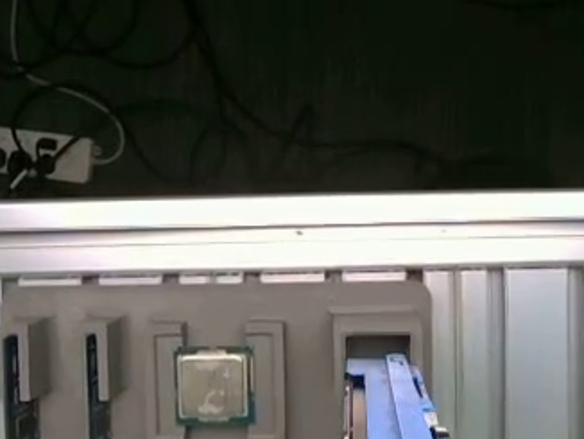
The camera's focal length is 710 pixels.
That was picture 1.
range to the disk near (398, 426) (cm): 17.6
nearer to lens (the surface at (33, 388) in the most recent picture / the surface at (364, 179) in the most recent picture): surface at (33, 388) in the most recent picture
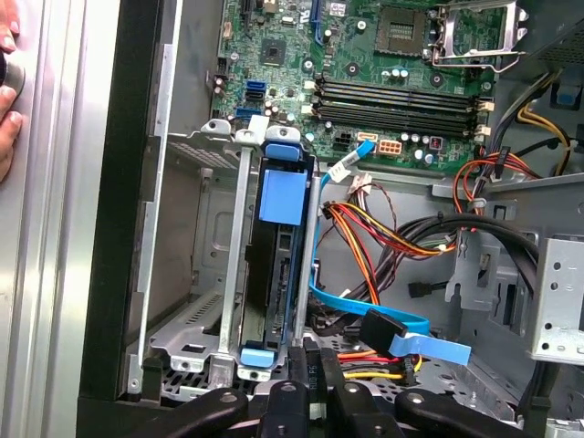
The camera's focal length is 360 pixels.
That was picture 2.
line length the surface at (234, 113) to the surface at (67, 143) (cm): 17.2
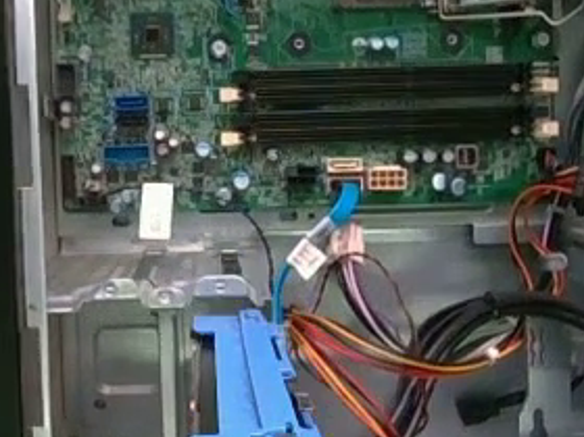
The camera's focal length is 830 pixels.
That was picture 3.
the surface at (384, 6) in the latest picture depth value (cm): 40.6
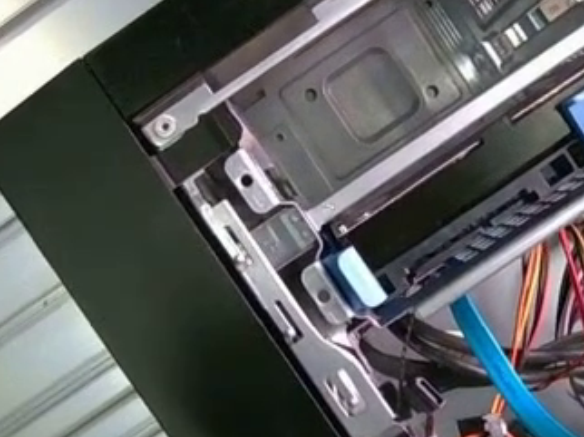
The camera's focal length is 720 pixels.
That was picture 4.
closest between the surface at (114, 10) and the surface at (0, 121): surface at (0, 121)
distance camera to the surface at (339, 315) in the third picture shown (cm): 42.6
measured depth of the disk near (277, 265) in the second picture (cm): 19.1
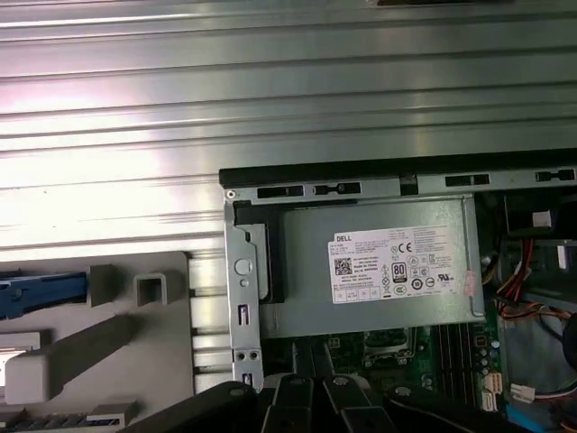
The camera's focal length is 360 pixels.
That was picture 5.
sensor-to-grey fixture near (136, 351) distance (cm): 36.2
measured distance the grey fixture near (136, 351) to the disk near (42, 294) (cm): 12.6
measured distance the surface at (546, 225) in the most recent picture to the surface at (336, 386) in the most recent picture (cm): 19.4
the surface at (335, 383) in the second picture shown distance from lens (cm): 11.5
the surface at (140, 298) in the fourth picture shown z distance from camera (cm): 17.4
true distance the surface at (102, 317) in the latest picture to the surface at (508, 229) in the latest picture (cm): 37.0
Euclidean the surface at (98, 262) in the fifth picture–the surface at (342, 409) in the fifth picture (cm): 34.5
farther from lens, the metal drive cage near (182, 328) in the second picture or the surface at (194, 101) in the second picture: surface at (194, 101) in the second picture
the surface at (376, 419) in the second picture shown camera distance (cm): 8.8
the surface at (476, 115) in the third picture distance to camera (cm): 41.1
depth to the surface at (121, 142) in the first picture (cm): 120.1
